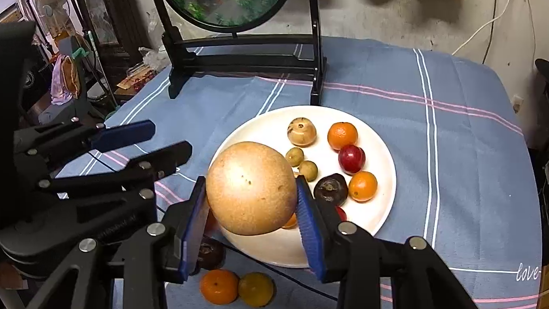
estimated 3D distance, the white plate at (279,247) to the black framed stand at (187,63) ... 480 mm
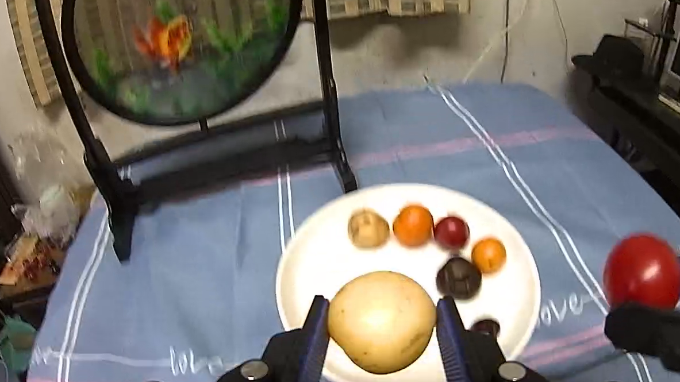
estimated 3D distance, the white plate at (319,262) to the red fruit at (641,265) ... 315 mm
